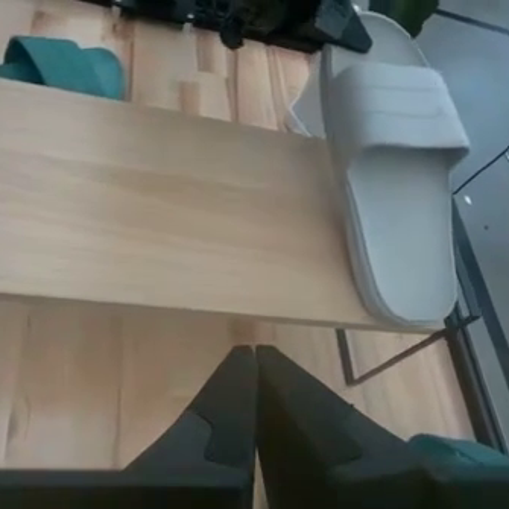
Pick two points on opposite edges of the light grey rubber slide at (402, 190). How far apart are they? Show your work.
Real size: about 22.6 cm
Endpoints: (345, 50), (451, 309)
Size in pixels = sqrt((451 - 345)^2 + (309 - 50)^2) = 280 px
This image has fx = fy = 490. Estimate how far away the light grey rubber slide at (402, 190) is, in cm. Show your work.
Depth = focal length * real size / size in pixels = 490 * 22.6 / 280 = 39.5 cm
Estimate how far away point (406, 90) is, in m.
0.382
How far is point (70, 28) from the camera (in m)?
0.678
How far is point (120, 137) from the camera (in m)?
0.406
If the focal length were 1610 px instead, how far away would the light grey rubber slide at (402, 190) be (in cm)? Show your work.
Depth = focal length * real size / size in pixels = 1610 * 22.6 / 280 = 129.9 cm
